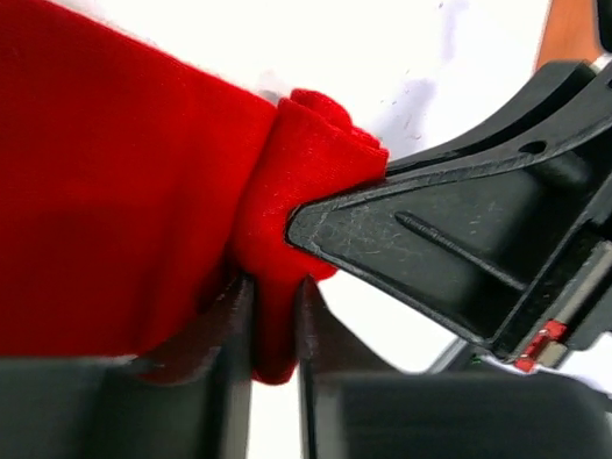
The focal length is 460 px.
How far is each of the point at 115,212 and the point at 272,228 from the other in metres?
0.048

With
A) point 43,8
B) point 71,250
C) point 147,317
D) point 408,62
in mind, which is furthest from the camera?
point 408,62

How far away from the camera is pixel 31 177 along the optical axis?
9.1cm

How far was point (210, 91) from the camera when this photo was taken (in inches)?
4.83

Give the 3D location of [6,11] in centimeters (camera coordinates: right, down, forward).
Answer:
(-5.3, -3.9, 7.9)

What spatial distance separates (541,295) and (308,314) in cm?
7.9

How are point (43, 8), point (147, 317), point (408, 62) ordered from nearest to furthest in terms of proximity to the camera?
point (43, 8) < point (147, 317) < point (408, 62)

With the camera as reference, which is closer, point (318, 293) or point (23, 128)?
point (23, 128)

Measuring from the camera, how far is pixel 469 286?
0.160 metres

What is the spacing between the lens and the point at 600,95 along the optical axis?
5.53 inches

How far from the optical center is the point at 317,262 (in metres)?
0.152

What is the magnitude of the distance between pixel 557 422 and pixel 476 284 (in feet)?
0.443

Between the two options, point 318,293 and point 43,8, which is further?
point 318,293

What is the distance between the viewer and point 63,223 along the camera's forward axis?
0.100 metres

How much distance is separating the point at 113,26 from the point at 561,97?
0.476 ft

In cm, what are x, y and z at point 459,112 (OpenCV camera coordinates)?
(10.0, -7.7, 29.7)

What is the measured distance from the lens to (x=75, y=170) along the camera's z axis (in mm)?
98

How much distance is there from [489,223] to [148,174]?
10.8 cm

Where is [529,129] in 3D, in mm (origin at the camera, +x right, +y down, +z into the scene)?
(74, -33, 150)

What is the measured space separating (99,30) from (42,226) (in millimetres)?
43

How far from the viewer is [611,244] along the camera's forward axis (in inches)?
5.45

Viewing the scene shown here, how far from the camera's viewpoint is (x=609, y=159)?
138 mm

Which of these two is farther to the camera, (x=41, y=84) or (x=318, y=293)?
(x=318, y=293)
